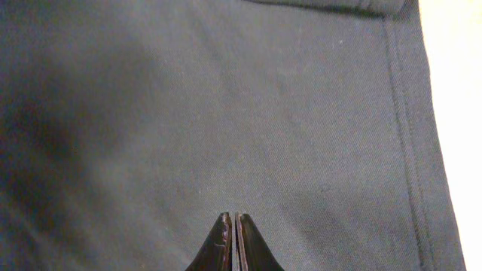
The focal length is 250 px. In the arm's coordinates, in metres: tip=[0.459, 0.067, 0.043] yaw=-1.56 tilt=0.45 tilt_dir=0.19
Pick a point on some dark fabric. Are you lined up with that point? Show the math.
Dark fabric: pixel (194, 109)
Spot straight below the gripper: (246, 193)
Gap right in the image: about -0.032 m
Gap up in the image: about 0.051 m
Image right, in the arm's axes = (cos(yaw), sin(yaw)) = (cos(-1.56), sin(-1.56)) = (0.011, -1.000)
Image up, in the arm's axes = (-sin(yaw), cos(yaw)) = (1.000, 0.011)
Move = gap right * image right + gap up * image up = -0.032 * (0.011, -1.000) + 0.051 * (1.000, 0.011) = (0.051, 0.033) m
Target = tip + move = (0.459, 0.067) + (0.051, 0.033) = (0.510, 0.100) m
Distance to move = sqrt(0.051^2 + 0.033^2) = 0.061 m
Lined up (within 0.02 m)? 0.061 >= 0.02, so no
